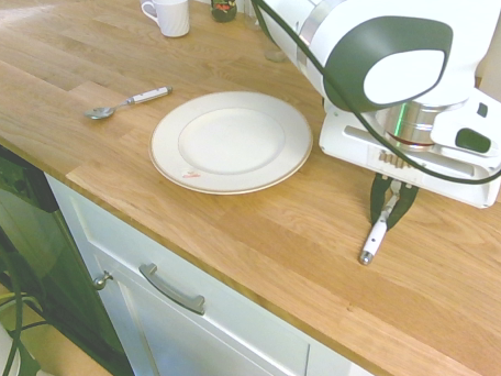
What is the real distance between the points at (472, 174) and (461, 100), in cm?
8.7
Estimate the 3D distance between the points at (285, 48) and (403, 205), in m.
0.249
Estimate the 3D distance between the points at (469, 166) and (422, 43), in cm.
18.0
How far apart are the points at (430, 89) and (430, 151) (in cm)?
12.0
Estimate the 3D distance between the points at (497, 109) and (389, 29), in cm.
18.2
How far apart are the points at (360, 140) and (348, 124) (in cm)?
2.2
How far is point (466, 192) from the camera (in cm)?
45.1
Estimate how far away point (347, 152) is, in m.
0.502
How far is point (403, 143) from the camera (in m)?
0.441
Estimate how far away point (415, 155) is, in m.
0.459
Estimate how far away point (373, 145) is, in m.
0.479
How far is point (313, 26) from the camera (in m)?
0.338
